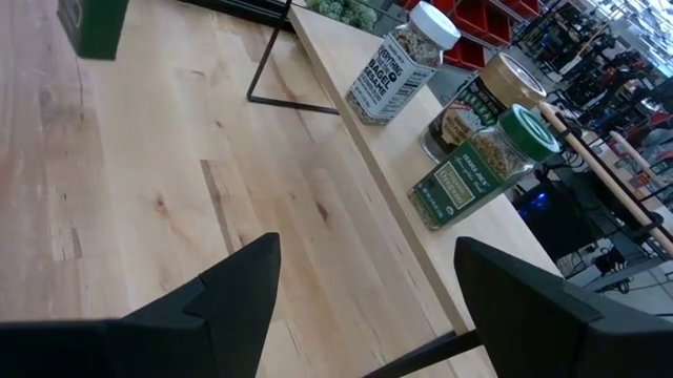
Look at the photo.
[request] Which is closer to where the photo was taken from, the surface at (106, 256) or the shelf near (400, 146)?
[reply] The surface at (106, 256).
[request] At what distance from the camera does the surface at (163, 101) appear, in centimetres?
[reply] 40.8 centimetres.
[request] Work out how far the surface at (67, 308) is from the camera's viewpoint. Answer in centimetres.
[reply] 24.7 centimetres.
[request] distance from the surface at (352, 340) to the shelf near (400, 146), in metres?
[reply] 0.207 metres.
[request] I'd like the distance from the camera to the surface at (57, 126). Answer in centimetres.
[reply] 32.2 centimetres.
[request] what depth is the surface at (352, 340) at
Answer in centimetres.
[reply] 35.5 centimetres.
